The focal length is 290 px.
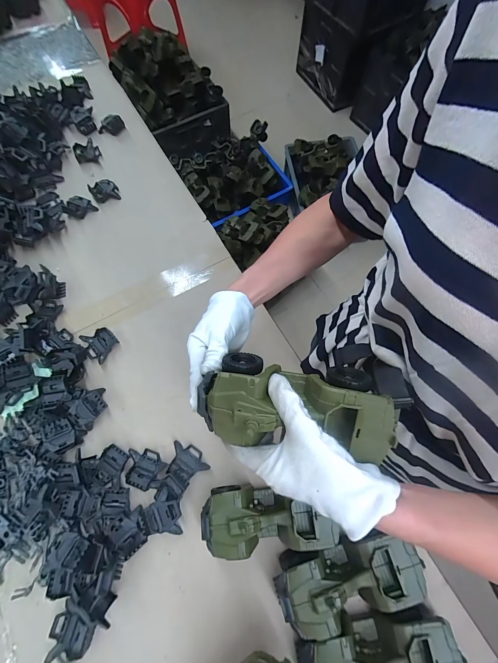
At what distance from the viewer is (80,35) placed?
817mm

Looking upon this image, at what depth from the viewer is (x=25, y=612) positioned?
403 millimetres

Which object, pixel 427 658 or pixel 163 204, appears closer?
pixel 427 658

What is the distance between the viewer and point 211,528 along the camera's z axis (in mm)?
388

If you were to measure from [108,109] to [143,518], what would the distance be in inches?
34.85

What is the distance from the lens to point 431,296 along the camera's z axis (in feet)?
0.650

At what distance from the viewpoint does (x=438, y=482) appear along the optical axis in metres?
0.339

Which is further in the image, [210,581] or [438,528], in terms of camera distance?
[210,581]

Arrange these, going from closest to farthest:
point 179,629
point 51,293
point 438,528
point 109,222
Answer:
point 438,528 < point 179,629 < point 51,293 < point 109,222

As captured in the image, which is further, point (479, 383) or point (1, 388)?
point (1, 388)

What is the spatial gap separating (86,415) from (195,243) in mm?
391

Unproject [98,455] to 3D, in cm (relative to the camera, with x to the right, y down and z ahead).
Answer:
(-24.0, 19.9, 46.3)

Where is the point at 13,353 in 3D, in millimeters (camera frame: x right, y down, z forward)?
(-402, 38, 495)

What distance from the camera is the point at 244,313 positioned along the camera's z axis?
1.208 feet

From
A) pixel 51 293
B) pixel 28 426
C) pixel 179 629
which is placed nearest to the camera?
pixel 179 629

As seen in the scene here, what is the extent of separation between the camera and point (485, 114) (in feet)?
0.534

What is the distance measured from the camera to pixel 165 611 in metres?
0.412

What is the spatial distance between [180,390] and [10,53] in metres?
1.047

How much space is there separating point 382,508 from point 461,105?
0.282m

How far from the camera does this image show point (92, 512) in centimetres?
44.0

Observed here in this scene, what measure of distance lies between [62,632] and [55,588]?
2.18 inches

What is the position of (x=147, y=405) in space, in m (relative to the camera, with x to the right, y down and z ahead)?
(-0.177, 0.128, 0.504)

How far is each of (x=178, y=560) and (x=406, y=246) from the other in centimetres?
50.7
